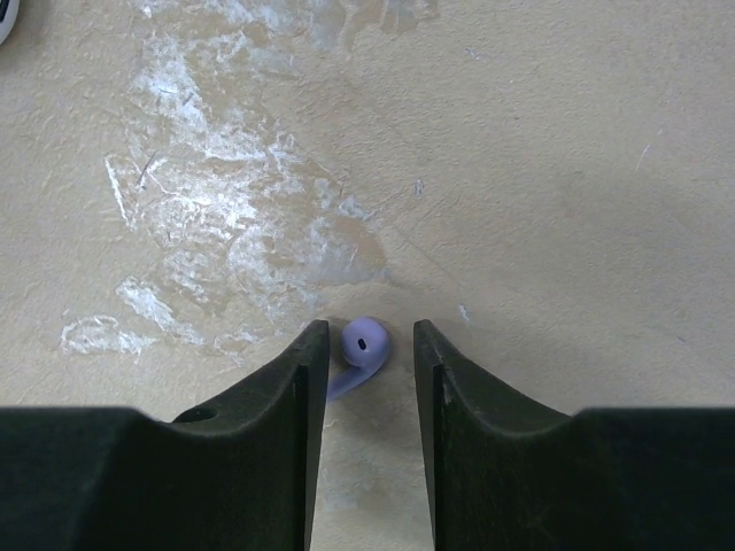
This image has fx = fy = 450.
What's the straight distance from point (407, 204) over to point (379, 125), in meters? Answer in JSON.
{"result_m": 0.027}
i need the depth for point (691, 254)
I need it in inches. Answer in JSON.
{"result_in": 5.9}
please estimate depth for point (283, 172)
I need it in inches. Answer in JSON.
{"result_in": 5.8}
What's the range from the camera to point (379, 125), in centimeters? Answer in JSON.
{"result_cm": 14.6}
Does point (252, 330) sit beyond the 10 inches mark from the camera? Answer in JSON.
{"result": false}
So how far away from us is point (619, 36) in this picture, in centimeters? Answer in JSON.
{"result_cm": 14.2}
